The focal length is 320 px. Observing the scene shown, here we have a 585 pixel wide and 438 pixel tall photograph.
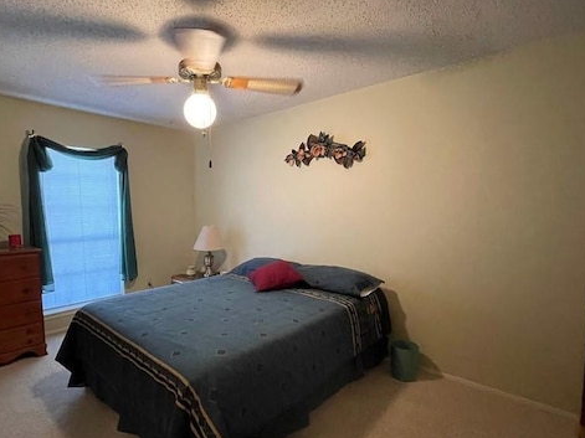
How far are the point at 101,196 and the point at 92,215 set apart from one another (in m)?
0.23

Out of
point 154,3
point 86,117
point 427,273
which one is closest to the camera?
point 154,3

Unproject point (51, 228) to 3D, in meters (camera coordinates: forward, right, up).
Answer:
(2.95, -2.44, -0.10)

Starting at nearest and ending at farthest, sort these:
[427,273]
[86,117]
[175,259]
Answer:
[427,273]
[86,117]
[175,259]

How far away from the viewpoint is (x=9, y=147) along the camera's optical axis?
2663mm

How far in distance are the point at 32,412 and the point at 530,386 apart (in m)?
3.21

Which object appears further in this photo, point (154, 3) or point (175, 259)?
point (175, 259)

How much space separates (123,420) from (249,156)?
2776 millimetres

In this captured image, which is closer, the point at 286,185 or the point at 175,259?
the point at 286,185

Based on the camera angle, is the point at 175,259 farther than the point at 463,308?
Yes

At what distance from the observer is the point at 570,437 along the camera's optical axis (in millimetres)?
1969

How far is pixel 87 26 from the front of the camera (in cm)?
167

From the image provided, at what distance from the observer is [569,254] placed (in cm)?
214

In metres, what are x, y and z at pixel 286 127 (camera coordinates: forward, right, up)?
(3.37, -0.09, 0.93)

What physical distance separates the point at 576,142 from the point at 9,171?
168 inches

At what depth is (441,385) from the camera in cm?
244

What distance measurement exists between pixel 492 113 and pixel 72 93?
3276mm

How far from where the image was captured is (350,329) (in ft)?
7.47

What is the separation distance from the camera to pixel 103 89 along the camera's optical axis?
258 centimetres

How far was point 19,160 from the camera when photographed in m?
2.73

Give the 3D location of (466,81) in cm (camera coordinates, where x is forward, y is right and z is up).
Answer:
(244, 117, 94)

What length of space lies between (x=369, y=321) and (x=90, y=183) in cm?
311

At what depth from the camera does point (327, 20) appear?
1785mm
